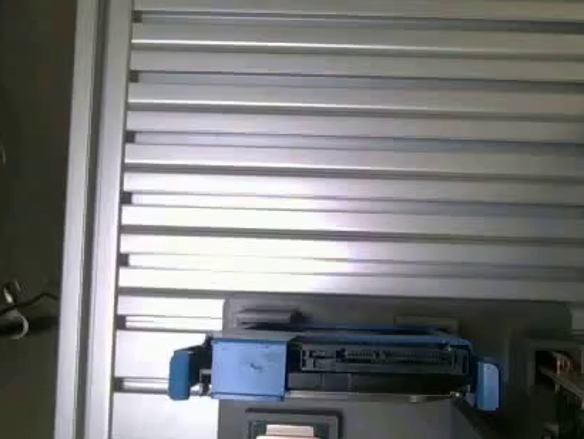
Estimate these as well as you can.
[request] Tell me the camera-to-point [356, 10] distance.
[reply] 36.9 cm
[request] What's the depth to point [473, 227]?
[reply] 34.4 cm
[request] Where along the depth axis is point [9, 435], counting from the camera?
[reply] 123.0 cm
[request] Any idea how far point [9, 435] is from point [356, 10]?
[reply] 123.3 cm
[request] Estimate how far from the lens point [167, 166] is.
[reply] 37.5 cm
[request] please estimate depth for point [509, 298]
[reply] 33.7 cm
